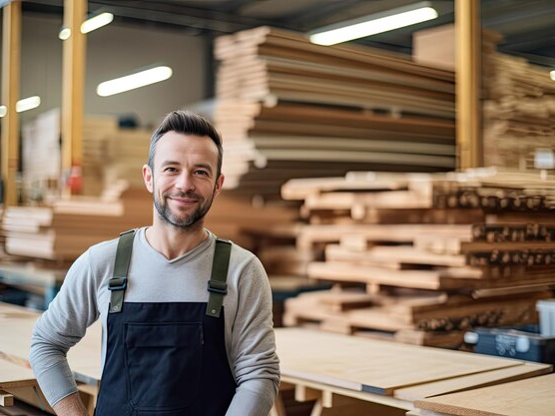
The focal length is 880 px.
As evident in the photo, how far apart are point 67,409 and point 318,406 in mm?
1442

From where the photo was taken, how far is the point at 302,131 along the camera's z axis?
6.23m

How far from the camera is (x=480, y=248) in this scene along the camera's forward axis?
4.67 metres

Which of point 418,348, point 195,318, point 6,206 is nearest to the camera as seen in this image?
point 195,318

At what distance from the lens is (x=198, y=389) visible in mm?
2459

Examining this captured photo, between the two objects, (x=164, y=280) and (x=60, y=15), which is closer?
(x=164, y=280)

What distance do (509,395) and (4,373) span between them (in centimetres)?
198

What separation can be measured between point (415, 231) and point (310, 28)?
133 inches

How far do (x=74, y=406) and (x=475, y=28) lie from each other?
12.6ft

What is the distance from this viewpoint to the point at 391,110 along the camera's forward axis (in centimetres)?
659

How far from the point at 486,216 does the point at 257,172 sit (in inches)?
77.4

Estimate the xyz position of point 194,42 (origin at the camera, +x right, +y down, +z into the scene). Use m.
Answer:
(-1.45, -2.89, 15.38)

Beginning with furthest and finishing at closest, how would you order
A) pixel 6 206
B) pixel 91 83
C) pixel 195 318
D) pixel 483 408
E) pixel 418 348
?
pixel 91 83, pixel 6 206, pixel 418 348, pixel 483 408, pixel 195 318

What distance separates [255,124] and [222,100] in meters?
0.45

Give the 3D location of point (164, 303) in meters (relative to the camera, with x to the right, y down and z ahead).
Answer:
(-0.32, 0.27, 2.46)

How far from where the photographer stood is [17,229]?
610cm

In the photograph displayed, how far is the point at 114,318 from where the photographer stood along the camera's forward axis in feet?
8.13

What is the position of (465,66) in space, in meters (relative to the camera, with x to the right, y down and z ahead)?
(1.18, -0.89, 5.50)

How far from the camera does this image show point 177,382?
2436mm

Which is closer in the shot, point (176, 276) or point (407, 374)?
point (176, 276)

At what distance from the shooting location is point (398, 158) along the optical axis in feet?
21.8

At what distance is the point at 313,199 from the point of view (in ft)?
18.2

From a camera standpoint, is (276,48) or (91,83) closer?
(276,48)
